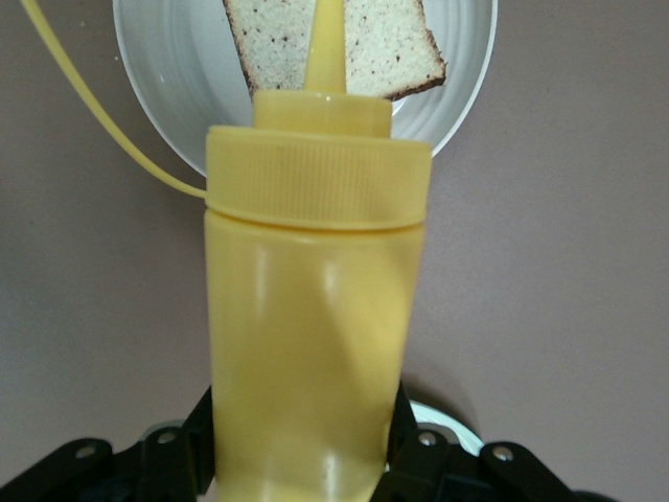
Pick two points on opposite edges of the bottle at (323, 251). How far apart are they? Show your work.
Real span ≈ 4.9 cm
Edges: (206, 248), (420, 254)
Span in the image = √((420 - 206)² + (254 - 248)²) = 214 px
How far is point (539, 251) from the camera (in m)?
0.261
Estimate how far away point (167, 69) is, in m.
0.223
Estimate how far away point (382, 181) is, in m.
0.080
